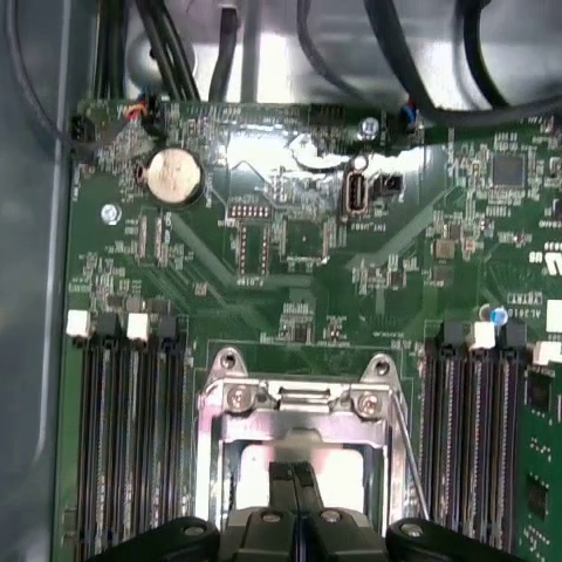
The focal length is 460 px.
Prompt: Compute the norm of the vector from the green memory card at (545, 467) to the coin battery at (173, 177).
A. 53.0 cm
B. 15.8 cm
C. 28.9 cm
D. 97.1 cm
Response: B

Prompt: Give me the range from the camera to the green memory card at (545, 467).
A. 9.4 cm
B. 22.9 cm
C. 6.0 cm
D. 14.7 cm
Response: D

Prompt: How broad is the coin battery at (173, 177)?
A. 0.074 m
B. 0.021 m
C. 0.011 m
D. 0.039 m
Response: B

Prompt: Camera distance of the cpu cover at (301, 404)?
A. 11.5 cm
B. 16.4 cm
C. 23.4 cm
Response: B

